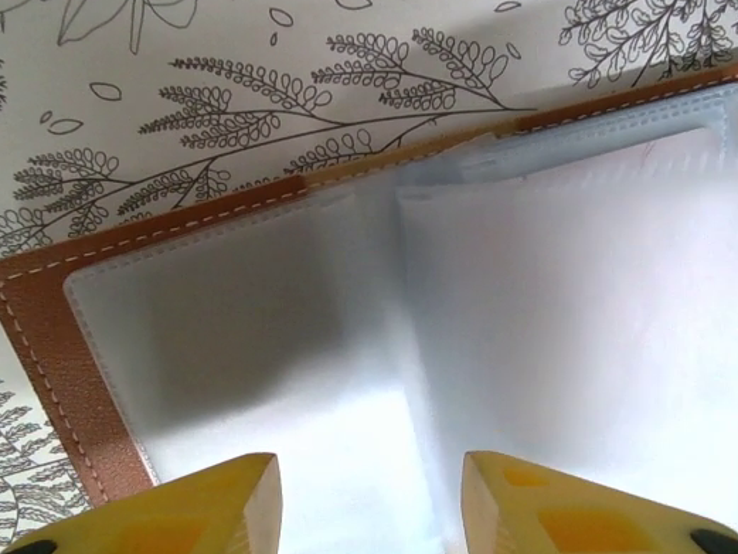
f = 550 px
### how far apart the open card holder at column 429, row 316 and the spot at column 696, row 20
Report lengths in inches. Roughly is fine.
Looks like 3 inches.

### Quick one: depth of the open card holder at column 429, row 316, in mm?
Around 116 millimetres.

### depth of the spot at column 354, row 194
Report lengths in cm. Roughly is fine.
Its depth is about 11 centimetres.

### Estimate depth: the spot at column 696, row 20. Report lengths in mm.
The camera is 108 millimetres from the spot at column 696, row 20.

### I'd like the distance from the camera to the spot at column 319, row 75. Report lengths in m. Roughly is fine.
Estimated at 0.10 metres.

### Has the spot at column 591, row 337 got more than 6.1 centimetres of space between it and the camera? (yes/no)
Yes

